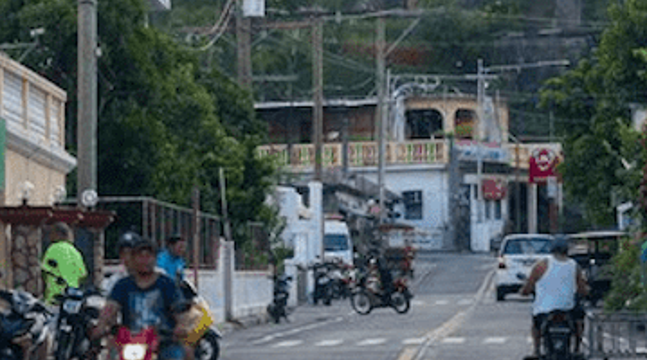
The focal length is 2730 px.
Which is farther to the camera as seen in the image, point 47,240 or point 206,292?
point 206,292

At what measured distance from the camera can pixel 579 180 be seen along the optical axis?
2965 inches

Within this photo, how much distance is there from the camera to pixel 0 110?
38626 mm

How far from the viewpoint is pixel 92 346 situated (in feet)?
105

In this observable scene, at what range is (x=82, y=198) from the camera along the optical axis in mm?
39351

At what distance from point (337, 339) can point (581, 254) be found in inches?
765

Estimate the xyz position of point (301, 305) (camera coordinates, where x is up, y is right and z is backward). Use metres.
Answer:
(-3.60, -0.62, -78.75)

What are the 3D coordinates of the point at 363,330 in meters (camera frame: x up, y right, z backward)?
(-2.79, 0.74, -50.74)

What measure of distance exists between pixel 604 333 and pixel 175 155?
2752 centimetres

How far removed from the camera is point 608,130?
7231 centimetres

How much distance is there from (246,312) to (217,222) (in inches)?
121

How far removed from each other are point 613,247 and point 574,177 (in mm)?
4402

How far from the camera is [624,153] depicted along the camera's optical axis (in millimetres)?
68946

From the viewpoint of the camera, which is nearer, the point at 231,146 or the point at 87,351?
the point at 87,351

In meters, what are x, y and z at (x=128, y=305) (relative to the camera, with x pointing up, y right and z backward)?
(-0.90, -1.39, -19.69)

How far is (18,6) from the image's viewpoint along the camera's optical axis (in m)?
55.1

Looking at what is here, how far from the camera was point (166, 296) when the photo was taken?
19738mm

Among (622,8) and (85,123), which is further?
(622,8)

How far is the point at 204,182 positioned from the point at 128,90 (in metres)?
8.98

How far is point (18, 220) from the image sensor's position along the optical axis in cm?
3726

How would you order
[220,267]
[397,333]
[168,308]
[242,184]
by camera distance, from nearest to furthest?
[168,308] < [397,333] < [220,267] < [242,184]

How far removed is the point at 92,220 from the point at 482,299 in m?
36.5

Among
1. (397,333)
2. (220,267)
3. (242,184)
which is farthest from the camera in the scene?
(242,184)
